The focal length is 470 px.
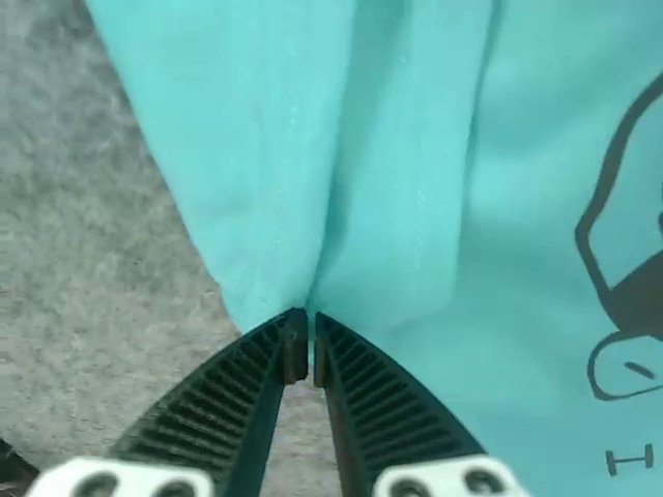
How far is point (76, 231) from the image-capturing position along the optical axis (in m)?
0.143

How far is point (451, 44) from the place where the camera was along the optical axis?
99 mm

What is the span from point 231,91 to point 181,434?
0.247ft

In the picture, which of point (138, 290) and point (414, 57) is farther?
point (138, 290)

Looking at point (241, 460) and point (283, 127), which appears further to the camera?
point (283, 127)

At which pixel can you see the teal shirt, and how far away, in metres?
[435, 154], 0.111 metres

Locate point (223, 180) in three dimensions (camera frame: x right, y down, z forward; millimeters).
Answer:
(-31, -18, 123)

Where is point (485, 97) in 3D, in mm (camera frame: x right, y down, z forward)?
(32, -33, 104)

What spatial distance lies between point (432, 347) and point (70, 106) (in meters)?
0.120

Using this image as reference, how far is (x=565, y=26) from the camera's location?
3.73 inches

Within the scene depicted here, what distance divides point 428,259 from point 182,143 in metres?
0.070

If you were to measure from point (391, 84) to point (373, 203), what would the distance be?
0.029 meters

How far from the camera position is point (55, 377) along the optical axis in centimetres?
18.6

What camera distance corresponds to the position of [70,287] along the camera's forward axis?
0.157m

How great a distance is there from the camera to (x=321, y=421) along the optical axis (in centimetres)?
18.7

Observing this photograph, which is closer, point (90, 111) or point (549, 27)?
point (549, 27)

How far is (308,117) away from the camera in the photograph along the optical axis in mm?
110

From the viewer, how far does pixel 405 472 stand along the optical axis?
7.4cm
